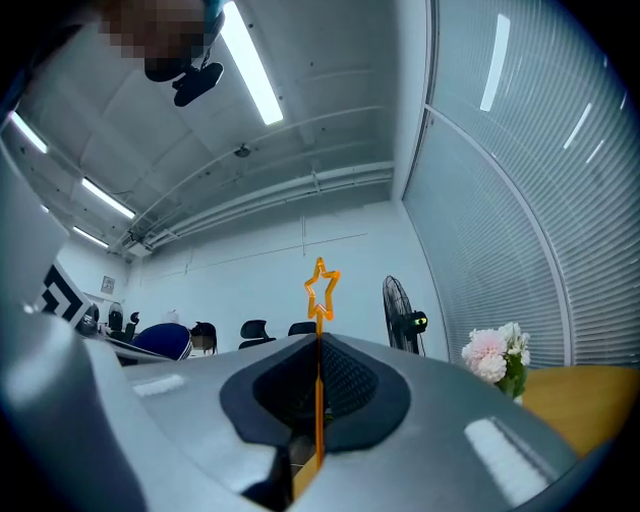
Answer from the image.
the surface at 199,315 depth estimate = 7.0 ft
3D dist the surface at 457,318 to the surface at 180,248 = 16.3 ft
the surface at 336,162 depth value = 7.9 ft
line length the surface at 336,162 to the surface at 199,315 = 11.4 ft
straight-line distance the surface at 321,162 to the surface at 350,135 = 2.2 ft
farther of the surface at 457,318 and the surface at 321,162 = The surface at 321,162
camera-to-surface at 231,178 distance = 7.5 ft
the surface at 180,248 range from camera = 9.8 ft
